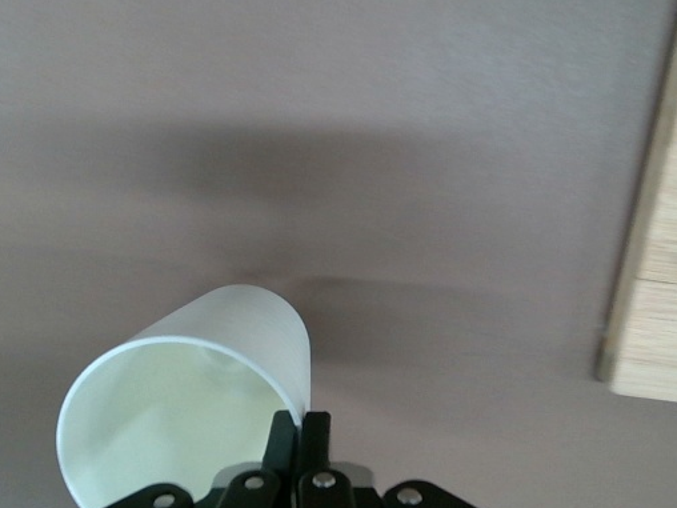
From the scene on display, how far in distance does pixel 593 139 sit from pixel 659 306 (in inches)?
3.04

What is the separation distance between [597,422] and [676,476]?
0.05 m

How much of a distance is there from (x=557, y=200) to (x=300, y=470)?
6.53 inches

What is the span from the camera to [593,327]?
24.1 cm

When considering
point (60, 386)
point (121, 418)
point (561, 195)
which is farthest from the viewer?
point (60, 386)

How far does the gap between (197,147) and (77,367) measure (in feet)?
0.45

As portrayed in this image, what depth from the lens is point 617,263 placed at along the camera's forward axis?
0.23 meters

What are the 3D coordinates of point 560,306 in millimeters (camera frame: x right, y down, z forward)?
(103, 24, 240)

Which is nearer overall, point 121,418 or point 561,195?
point 121,418

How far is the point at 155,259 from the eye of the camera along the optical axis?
25.2cm

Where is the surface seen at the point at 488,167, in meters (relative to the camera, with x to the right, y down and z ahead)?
(0.066, -0.038, 0.227)

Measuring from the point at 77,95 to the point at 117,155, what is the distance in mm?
32

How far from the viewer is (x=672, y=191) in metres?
0.21

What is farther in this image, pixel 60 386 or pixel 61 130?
pixel 60 386

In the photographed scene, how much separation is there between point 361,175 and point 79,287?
0.15 meters

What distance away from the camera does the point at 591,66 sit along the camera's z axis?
213 millimetres

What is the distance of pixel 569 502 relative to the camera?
0.27m

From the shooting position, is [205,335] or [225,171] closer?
[205,335]

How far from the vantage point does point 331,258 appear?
0.24 metres

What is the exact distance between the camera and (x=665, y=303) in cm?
22.1

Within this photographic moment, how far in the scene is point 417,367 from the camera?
254 millimetres

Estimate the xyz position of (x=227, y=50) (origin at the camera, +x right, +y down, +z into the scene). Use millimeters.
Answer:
(-49, -89, 224)

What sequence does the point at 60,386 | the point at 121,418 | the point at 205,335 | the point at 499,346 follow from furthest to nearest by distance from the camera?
the point at 60,386, the point at 499,346, the point at 121,418, the point at 205,335
